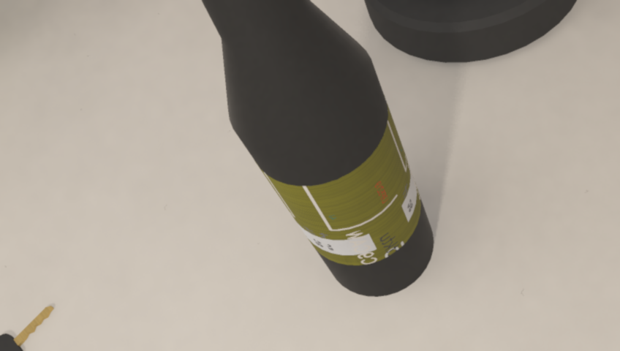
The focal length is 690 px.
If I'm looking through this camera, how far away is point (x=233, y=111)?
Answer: It's 25.9 centimetres away.
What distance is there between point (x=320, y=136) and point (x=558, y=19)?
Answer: Roughly 23.2 centimetres.
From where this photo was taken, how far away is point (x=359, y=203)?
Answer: 28.8 centimetres, roughly.
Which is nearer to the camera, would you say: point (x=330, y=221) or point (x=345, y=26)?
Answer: The nearer one is point (x=330, y=221).
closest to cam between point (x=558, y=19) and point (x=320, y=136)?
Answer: It looks like point (x=320, y=136) is nearer.
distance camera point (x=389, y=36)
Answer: 44.2 centimetres from the camera.
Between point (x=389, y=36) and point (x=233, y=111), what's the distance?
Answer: Around 20.9 centimetres, point to point.
